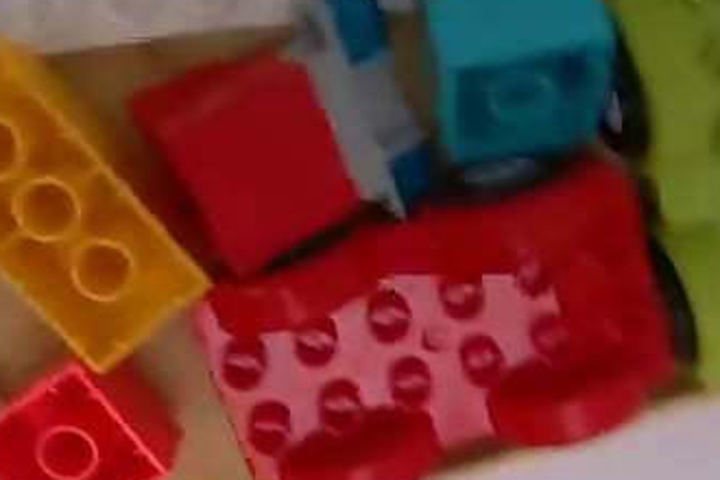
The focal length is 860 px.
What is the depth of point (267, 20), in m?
0.176
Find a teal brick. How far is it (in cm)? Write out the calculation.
Pixel: (513, 51)
Edges: (432, 62), (614, 38)
Apparent span = sqrt((614 - 432)**2 + (62 - 38)**2) = 184 px
Actual span ~ 3.4 cm
Depth = focal length * actual span / apparent span = 860 * 3.4 / 184 = 15.9 cm
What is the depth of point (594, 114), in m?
0.170
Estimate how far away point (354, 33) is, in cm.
16.3
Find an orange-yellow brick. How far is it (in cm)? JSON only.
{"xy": [44, 201], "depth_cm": 17.2}
